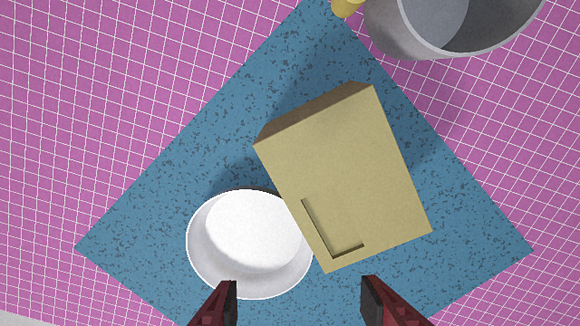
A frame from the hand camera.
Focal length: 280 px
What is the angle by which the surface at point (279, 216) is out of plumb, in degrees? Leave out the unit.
90
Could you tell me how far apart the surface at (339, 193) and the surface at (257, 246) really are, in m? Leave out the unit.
0.132
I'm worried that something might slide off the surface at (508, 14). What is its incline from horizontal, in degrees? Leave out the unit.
90
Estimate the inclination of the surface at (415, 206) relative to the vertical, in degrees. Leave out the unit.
90
